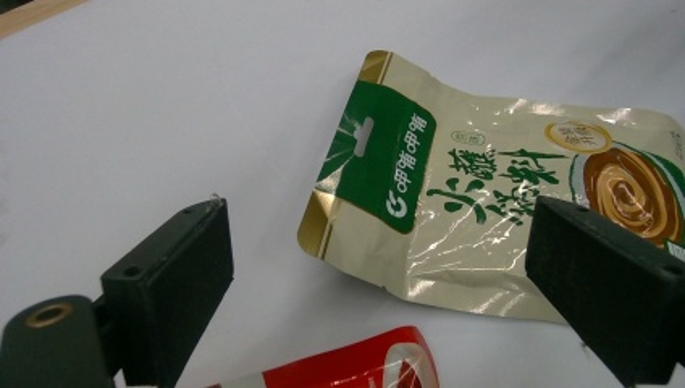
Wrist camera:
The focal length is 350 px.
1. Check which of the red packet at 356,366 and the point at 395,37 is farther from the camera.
The point at 395,37 is farther.
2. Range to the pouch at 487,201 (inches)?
Approximately 6.3 inches.
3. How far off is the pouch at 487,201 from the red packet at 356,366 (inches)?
3.7 inches or so.
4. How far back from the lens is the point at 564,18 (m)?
Around 0.236 meters.
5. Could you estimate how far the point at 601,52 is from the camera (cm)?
21.6 centimeters or so.
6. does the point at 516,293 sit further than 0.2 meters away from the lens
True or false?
False
